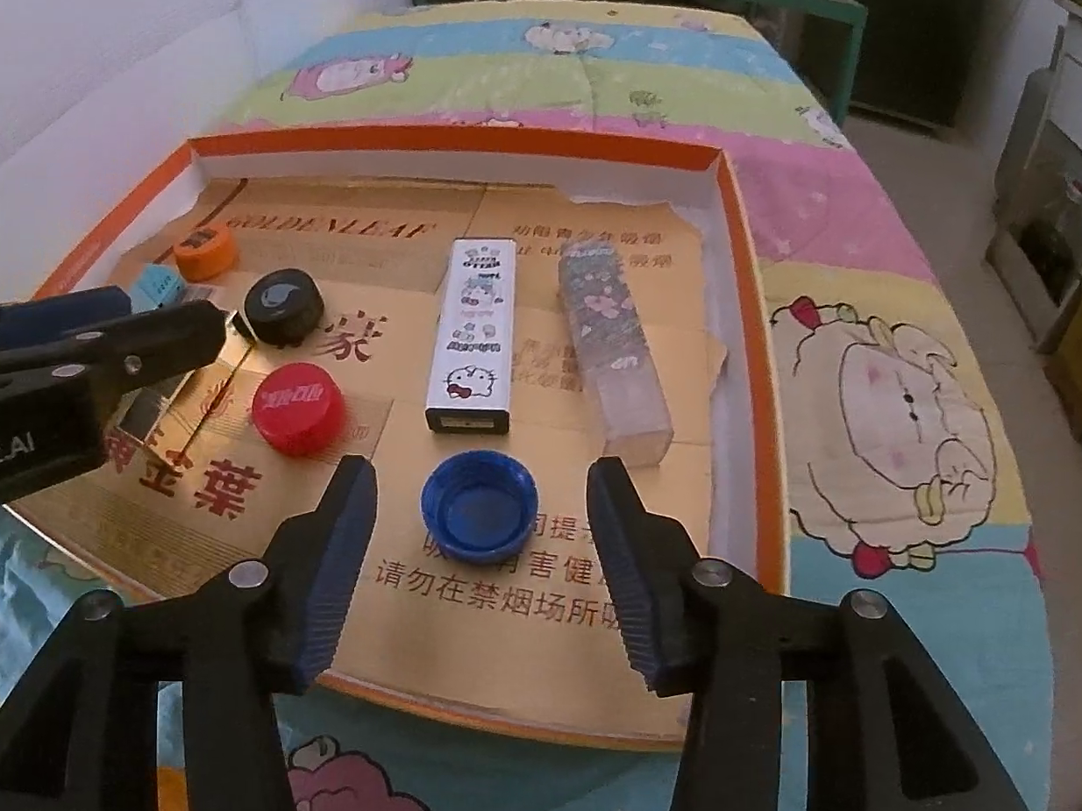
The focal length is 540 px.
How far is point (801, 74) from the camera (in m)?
1.708
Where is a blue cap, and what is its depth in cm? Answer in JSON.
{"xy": [478, 497], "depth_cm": 14.2}
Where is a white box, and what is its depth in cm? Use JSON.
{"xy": [468, 387], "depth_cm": 15.9}
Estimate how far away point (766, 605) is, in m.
0.064
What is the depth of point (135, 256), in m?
0.241
